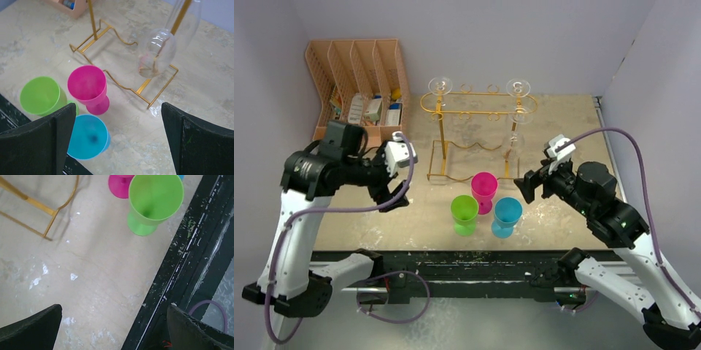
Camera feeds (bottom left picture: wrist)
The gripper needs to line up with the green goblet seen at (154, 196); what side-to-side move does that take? right by 6.8 centimeters
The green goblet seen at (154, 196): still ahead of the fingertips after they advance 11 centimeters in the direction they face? yep
